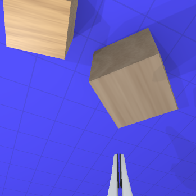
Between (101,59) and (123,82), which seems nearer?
(123,82)

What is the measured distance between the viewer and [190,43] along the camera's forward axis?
201 mm

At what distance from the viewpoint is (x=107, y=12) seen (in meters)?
0.188

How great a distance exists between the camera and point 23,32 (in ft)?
0.519

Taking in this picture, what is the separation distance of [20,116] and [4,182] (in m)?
0.182

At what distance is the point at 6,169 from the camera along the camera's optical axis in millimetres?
358

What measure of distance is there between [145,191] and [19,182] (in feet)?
0.794

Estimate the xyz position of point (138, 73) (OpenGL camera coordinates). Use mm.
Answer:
(33, 19, -157)

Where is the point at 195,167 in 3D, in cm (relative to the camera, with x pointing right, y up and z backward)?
(16.8, -11.9, -33.1)

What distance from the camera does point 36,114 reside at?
10.77 inches

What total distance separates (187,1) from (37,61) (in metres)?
0.163

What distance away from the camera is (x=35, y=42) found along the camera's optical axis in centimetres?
16.3

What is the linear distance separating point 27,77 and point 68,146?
0.424 feet

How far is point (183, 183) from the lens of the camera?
365 millimetres

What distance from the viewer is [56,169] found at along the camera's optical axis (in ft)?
1.152

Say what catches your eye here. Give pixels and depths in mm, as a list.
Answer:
- cube (132,79): 161 mm
